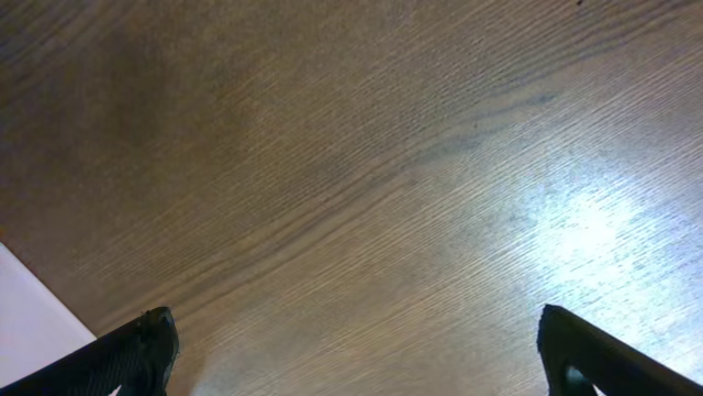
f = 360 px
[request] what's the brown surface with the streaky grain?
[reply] It's a wooden or wood-look surface, such as a tabletop.
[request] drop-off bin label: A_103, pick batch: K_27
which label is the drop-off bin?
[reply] The drop-off bin label is A_103.
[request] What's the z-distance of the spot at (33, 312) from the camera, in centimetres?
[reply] Approx. 23.6 centimetres
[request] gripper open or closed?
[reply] It's open, with the two fingers well apart.
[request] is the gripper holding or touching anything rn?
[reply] No, there's nothing between the fingers.
